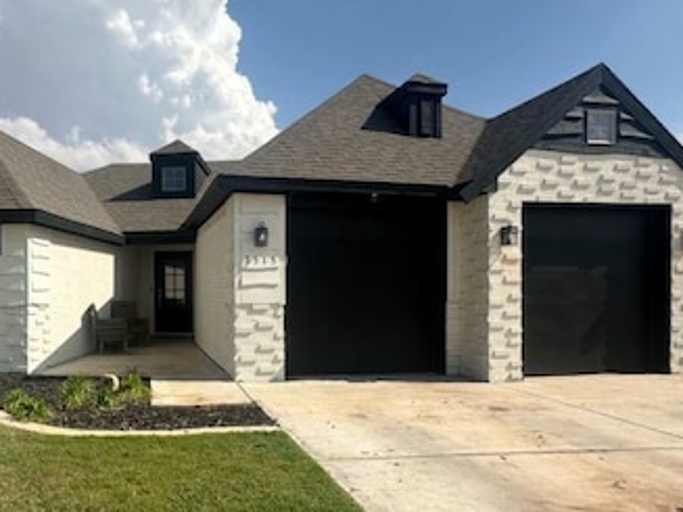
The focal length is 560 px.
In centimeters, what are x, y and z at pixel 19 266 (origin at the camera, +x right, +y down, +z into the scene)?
(-605, 18, 961)

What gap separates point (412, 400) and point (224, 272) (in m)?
4.43

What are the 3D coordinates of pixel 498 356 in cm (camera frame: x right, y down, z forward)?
(265, 184, 1076)

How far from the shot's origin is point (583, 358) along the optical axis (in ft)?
39.1

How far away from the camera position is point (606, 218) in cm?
1223

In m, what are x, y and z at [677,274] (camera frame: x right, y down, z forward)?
(6.15, 0.44, 12.28)

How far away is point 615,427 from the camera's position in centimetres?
756

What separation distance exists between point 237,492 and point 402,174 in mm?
7773

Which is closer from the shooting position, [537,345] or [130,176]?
[537,345]

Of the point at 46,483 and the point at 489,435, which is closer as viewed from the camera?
the point at 46,483

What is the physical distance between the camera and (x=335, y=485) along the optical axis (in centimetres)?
478

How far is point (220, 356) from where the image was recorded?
11.3 meters

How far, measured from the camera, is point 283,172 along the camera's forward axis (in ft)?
33.2

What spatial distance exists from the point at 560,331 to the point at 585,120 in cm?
395

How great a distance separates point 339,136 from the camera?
454 inches

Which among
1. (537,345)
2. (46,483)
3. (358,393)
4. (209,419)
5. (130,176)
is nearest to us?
(46,483)

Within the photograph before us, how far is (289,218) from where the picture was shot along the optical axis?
416 inches

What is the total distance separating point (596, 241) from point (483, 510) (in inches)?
341

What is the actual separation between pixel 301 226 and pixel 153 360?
15.8 ft

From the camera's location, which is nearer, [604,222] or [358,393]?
[358,393]

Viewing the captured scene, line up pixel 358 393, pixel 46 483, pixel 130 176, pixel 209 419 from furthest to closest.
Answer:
pixel 130 176 → pixel 358 393 → pixel 209 419 → pixel 46 483

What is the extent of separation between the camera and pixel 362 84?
1323 centimetres

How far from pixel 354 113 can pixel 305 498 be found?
939 centimetres
